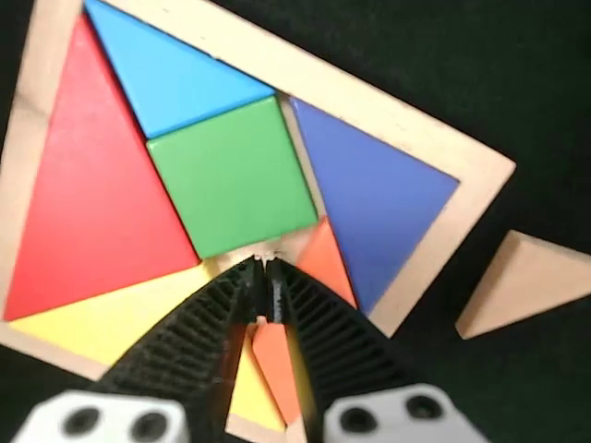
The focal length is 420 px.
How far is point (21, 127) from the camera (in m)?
0.107
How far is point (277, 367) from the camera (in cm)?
13.3
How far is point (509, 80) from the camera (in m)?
0.103
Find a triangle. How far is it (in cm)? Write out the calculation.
Position in the image: (177, 87)
Edge pixels: (140, 123), (181, 43)
Size in the image = sqrt((181 - 140)^2 + (123 - 43)^2) = 90 px
True size ≈ 2.2 cm
Depth = focal length * true size / size in the image = 420 * 2.2 / 90 = 10.3 cm
